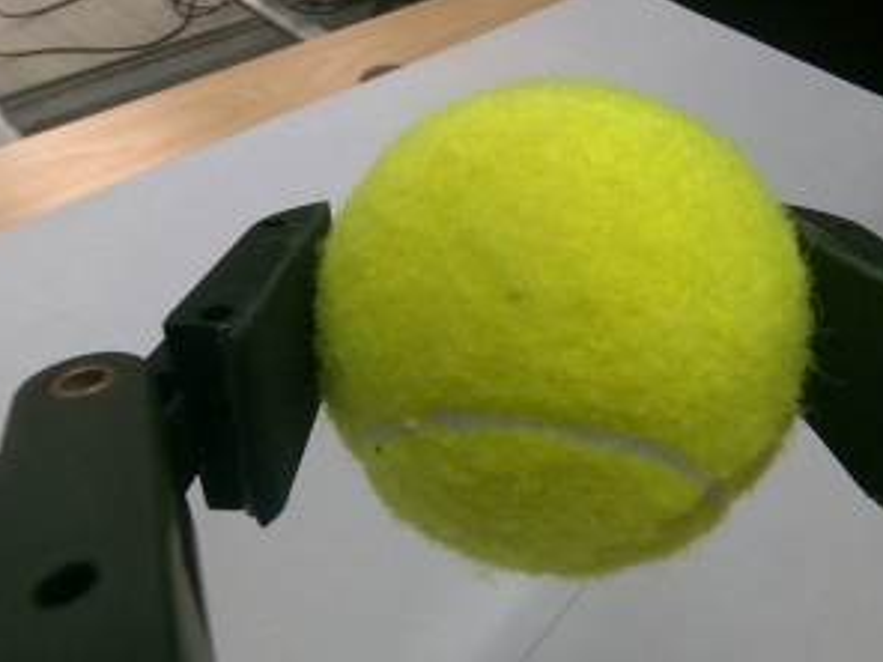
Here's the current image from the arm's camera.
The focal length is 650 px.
Width of the tennis ball please. (Unit: centimetres)
5.4 centimetres.

Camera distance of the tennis ball? (Unit: centimetres)
5.8 centimetres.

